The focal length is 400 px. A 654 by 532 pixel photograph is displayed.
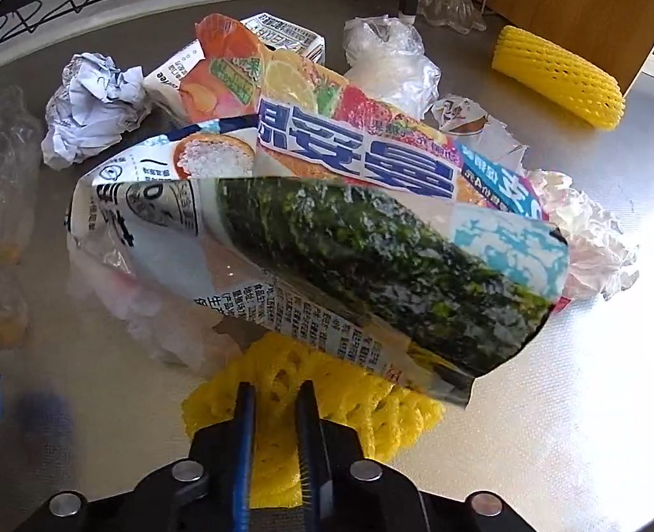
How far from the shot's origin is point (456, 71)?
22.6cm

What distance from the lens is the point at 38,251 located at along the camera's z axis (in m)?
0.150

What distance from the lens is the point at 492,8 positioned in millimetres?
274

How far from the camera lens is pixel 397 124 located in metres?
0.103

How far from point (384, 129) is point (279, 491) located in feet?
0.348

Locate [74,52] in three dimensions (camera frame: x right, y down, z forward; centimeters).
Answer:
(-18.2, -16.9, 22.3)

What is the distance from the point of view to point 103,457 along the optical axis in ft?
0.376

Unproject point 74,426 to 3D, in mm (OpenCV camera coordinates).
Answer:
(-94, 60, 118)

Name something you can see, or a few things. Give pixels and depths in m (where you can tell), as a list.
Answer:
- yellow foam fruit net [276, 419]
- clear plastic bag [394, 56]
- seaweed snack wrapper [373, 264]: 0.064 m
- colourful fruit candy bag [335, 134]

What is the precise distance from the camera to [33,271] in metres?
0.145

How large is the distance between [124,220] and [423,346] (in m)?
0.066

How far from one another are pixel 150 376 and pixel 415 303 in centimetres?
10.7

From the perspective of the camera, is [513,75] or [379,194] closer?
[379,194]

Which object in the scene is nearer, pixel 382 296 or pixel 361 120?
pixel 382 296

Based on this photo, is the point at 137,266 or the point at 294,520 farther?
the point at 294,520

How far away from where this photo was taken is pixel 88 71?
0.459 ft

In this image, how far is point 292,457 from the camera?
4.06 inches

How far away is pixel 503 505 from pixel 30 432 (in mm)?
163
